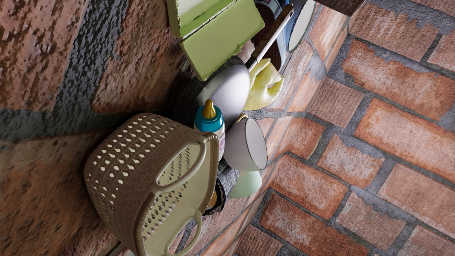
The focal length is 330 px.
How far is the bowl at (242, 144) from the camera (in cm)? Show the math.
Edges: (248, 117), (248, 171)
True span ≈ 11.5 cm
Span in the image = 171 − 117 = 54 px
Depth = focal length × true span ÷ span in the image = 330 × 11.5 ÷ 54 = 70.3 cm
